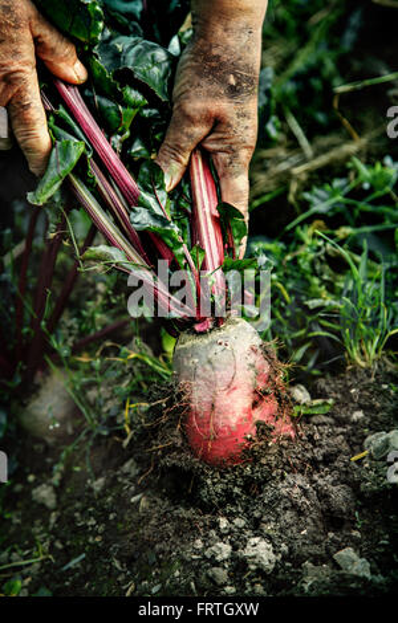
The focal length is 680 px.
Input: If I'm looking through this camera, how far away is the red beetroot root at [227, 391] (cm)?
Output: 57.2 centimetres.
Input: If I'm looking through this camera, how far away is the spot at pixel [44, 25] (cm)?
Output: 55.6 centimetres.
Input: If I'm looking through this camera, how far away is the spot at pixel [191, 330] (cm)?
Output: 59.6 centimetres.
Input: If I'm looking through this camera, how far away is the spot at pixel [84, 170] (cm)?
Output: 58.9 centimetres.
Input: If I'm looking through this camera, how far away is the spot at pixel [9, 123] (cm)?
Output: 57.2 centimetres.
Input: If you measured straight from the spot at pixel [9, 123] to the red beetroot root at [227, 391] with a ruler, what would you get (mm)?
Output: 289 millimetres.
